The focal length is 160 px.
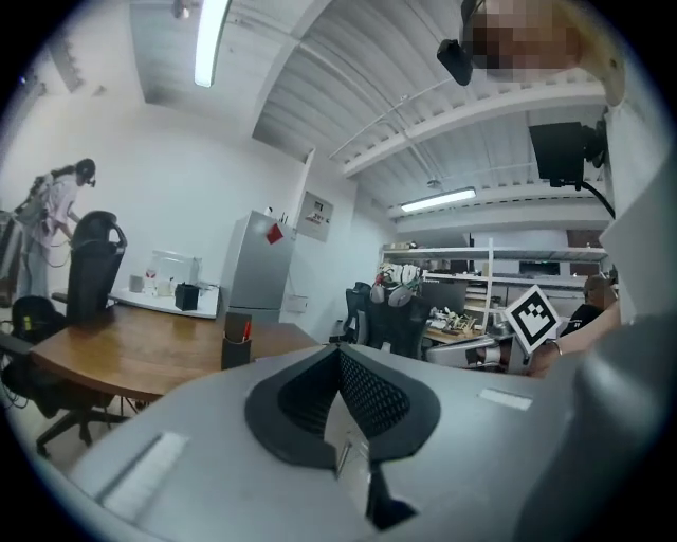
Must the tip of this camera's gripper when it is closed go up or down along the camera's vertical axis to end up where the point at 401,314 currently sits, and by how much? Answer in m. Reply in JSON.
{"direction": "down", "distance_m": 0.277}

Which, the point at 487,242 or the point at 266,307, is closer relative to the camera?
the point at 266,307

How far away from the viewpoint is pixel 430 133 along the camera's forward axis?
4.216 feet

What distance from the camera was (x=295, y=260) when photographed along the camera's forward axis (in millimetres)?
1960

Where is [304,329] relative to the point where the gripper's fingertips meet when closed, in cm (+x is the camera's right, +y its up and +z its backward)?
(-48.2, -77.8, -196.1)

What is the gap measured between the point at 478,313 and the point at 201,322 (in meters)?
2.94

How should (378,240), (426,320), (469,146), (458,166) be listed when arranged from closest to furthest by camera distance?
(426,320) → (469,146) → (458,166) → (378,240)

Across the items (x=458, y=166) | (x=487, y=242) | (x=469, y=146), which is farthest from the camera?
(x=487, y=242)

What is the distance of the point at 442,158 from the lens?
1.72 m

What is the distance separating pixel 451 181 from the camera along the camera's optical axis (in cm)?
210.2

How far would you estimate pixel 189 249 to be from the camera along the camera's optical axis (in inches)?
51.19

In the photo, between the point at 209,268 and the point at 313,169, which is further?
the point at 313,169

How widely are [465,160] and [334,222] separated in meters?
2.11

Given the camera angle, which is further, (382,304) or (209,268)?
(209,268)

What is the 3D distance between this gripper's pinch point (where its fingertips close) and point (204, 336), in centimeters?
69.5

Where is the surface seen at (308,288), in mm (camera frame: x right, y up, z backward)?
(-408, -263, -2096)

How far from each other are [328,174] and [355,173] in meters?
0.58

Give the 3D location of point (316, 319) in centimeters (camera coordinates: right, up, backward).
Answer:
(-31.5, -71.8, -220.3)

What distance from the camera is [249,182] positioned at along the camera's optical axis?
5.422ft

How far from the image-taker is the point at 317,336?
2.23 metres

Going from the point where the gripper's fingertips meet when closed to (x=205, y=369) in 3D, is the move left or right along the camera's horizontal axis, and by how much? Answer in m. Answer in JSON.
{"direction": "left", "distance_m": 0.376}

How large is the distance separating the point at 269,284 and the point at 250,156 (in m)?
1.64

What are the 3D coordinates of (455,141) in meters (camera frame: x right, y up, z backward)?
(1.429, 1.569, -1.388)

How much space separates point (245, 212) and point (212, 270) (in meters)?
0.77

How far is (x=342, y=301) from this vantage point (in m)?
2.58

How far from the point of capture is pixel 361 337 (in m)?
1.32

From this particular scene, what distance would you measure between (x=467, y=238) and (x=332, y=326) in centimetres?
368.5
